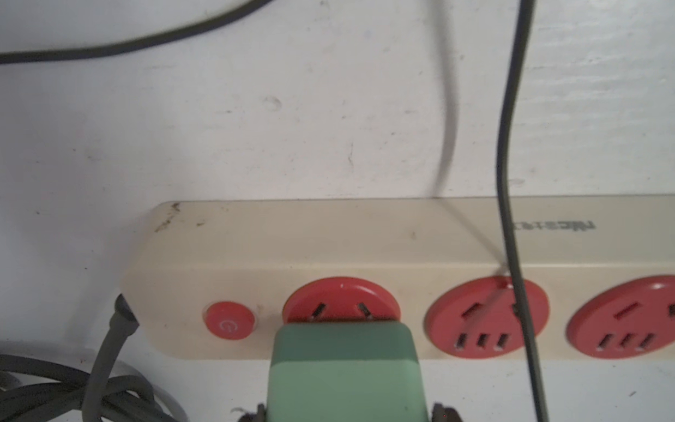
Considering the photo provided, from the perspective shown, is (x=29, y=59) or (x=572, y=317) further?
(x=572, y=317)

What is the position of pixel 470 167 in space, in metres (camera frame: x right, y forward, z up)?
(0.036, 0.105, 0.011)

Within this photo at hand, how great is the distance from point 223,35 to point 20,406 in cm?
18.1

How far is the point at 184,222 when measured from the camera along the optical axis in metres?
0.10

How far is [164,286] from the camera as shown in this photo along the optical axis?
9.5 centimetres

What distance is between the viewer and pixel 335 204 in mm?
108

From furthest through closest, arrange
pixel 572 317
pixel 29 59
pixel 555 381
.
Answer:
pixel 555 381 → pixel 572 317 → pixel 29 59

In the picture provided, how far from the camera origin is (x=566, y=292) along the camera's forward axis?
10.1cm

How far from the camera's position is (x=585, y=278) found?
0.10m

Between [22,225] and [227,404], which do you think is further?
[227,404]

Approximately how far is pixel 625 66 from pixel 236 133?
0.10 meters

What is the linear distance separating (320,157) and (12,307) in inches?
5.36

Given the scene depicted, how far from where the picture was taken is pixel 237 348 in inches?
4.35

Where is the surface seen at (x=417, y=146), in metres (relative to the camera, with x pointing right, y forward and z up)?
(0.021, 0.101, 0.016)

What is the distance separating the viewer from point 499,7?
0.08 meters

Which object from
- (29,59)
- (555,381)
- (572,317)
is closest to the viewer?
(29,59)

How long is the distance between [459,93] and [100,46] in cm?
8.6

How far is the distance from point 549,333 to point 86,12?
0.463 feet

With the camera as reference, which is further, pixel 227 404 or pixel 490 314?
pixel 227 404

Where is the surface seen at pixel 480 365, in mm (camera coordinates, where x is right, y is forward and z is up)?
(62, 169, -64)

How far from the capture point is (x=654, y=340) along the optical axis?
0.364 ft

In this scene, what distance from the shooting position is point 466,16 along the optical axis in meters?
0.08

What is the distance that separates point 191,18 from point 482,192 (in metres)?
0.09
